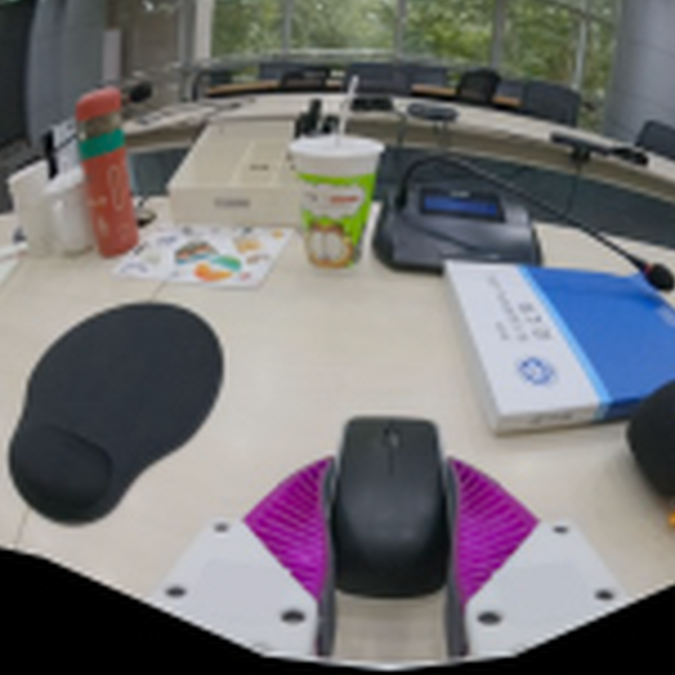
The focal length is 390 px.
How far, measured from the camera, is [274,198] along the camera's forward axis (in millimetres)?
486

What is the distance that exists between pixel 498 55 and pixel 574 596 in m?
5.431

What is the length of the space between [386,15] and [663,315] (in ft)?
16.529

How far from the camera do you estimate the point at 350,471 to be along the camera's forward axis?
144mm

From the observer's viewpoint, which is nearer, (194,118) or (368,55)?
(194,118)

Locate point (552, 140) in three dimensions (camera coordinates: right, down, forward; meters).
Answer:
(0.827, -0.778, 1.231)

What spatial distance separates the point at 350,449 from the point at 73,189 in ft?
1.675

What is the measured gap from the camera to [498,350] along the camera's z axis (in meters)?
0.288

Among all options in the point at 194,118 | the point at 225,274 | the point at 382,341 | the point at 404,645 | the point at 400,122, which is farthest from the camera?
the point at 194,118

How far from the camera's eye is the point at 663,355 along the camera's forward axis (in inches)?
10.62

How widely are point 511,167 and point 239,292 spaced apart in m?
1.648

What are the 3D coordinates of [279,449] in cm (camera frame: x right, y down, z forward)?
(-4.0, 7.5, 25.4)

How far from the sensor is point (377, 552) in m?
0.117

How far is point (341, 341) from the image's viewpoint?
0.337 metres

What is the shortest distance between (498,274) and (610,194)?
1915 mm

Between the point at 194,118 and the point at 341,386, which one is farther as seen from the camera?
the point at 194,118

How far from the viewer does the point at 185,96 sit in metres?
4.111

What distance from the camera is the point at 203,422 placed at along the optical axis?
26.8cm

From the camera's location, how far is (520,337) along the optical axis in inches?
11.81

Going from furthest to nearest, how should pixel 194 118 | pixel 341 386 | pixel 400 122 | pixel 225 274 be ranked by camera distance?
pixel 194 118
pixel 400 122
pixel 225 274
pixel 341 386

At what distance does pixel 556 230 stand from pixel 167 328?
0.582m

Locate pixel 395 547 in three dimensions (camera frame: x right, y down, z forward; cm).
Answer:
(1.7, 7.1, 11.7)

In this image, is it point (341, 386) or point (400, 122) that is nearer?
point (341, 386)
